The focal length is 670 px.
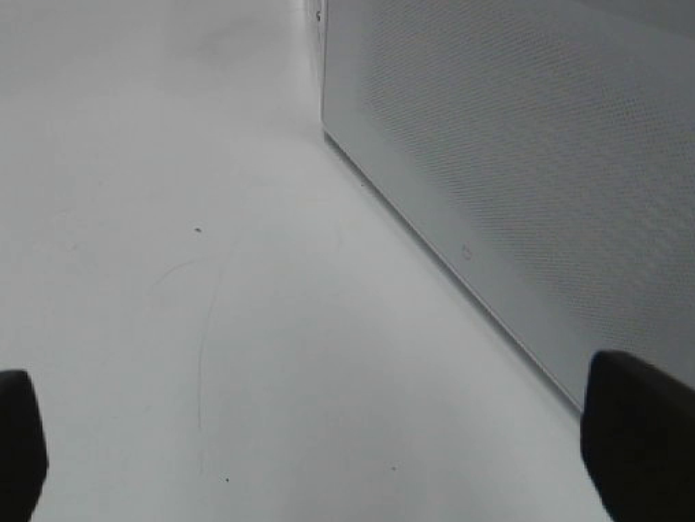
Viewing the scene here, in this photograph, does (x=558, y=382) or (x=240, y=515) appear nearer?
(x=240, y=515)

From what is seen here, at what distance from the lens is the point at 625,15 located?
278mm

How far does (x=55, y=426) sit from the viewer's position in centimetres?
38.3

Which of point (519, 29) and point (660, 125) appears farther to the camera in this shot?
point (519, 29)

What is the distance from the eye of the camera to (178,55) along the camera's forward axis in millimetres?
628

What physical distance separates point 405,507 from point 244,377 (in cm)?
12.0

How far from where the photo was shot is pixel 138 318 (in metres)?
0.43

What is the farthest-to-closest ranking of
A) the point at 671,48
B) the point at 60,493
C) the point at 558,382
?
the point at 558,382, the point at 60,493, the point at 671,48

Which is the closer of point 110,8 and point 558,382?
point 558,382

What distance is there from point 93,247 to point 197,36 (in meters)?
0.28

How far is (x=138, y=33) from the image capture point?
650 millimetres

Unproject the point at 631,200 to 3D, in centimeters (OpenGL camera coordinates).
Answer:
(12.6, 2.7, -31.0)

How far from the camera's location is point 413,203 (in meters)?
0.48

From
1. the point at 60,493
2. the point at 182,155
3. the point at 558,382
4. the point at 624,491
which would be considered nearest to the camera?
the point at 624,491

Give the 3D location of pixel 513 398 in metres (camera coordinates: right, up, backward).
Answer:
(0.099, -0.082, -0.411)

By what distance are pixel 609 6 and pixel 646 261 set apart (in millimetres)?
113

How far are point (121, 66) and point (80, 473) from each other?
15.34 inches

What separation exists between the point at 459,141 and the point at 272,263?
0.15 metres

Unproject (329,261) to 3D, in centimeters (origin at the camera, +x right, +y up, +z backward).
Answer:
(-1.3, 0.0, -47.4)

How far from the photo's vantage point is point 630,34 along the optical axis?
28.0 cm

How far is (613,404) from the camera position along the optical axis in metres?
0.11

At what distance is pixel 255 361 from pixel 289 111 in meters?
0.25

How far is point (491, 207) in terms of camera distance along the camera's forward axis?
0.40 meters
